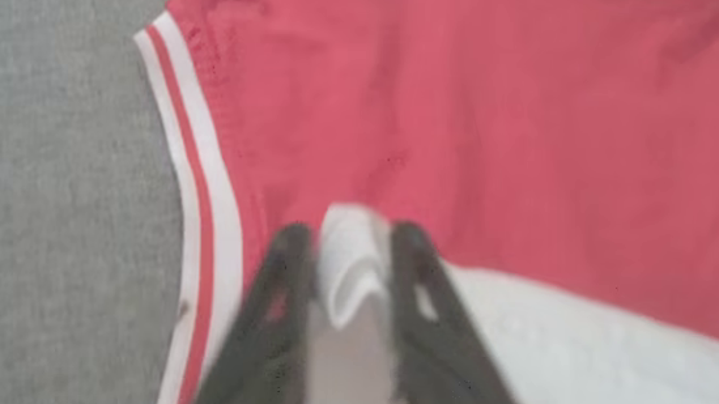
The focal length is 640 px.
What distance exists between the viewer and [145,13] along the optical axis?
0.206 m

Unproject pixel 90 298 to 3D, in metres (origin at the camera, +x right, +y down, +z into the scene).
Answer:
(-0.067, 0.024, 0.158)

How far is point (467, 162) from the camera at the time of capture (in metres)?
0.202

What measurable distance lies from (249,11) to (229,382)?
155mm

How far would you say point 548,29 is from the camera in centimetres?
24.3

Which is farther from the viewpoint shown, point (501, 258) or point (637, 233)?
point (637, 233)

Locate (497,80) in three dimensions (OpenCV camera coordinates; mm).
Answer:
(49, -43, 225)

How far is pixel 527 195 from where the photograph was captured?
205 millimetres

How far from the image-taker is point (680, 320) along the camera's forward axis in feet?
0.653

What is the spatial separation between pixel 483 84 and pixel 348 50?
4.9cm

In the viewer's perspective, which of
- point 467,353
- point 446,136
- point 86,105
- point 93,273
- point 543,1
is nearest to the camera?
point 467,353

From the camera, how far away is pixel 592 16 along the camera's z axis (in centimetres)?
25.2

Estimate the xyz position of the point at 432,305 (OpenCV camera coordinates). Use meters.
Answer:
(0.010, 0.014, 0.088)

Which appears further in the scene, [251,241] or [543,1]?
[543,1]

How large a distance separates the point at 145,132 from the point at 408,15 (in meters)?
0.103

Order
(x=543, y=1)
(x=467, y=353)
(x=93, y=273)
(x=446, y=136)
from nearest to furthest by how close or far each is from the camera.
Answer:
(x=467, y=353) → (x=93, y=273) → (x=446, y=136) → (x=543, y=1)

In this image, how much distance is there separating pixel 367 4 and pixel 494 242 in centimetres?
9.4

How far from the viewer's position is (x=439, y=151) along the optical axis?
0.655ft

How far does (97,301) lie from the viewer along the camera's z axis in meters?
0.158

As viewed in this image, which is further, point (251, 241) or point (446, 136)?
point (446, 136)

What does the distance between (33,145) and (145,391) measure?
0.075 m

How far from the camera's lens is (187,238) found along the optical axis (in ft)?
0.555

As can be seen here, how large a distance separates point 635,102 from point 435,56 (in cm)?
8.3
